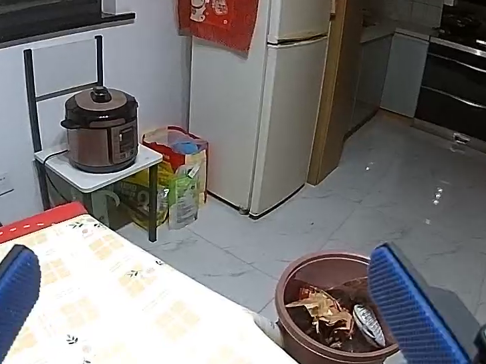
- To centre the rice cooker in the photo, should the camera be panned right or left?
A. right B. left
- B. left
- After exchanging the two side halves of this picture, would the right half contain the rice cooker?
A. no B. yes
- B. yes
